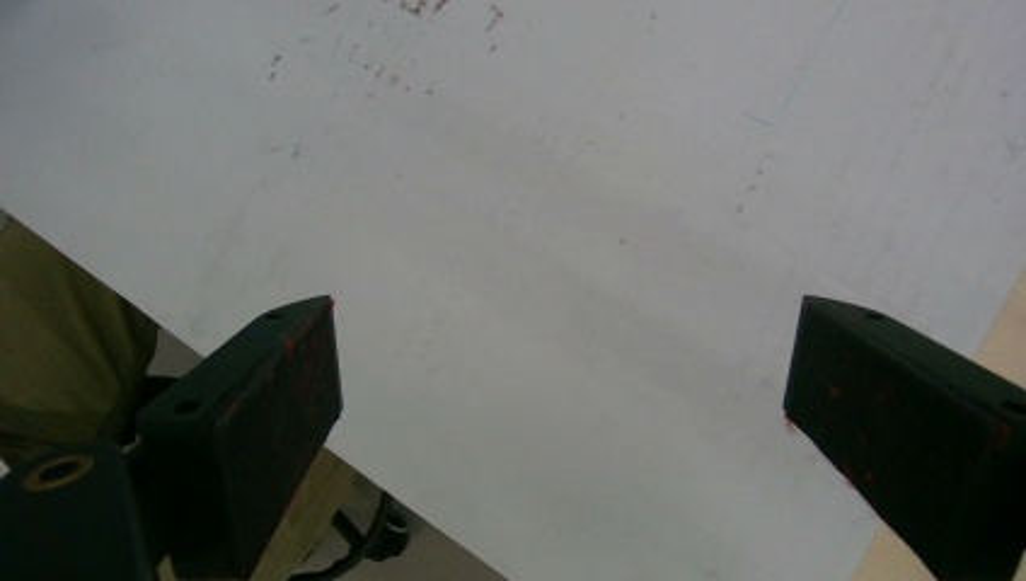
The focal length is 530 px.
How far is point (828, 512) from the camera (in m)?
0.237
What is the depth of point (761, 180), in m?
0.266
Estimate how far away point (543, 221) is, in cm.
28.2
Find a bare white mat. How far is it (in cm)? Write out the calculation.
Position in the image: (569, 243)
Edges: (117, 290), (1007, 290)
Span in pixels = 1007 - 117 = 890 px
Physical span ≈ 47.5 cm
Distance from the camera = focal length · physical span / span in pixels = 530 · 47.5 / 890 = 28.3 cm
